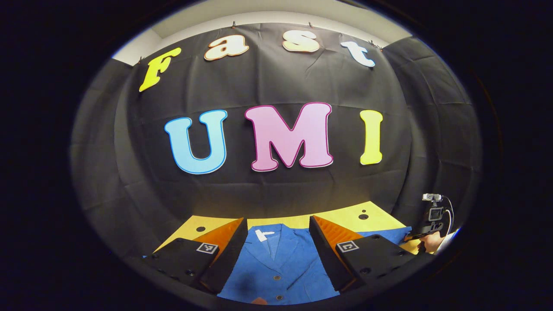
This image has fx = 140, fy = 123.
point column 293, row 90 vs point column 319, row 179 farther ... Point column 319, row 179
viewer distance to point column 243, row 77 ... 521 millimetres
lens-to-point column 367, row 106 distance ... 557 millimetres
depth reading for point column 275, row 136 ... 566 millimetres
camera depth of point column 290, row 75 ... 523 millimetres
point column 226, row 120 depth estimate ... 562 millimetres
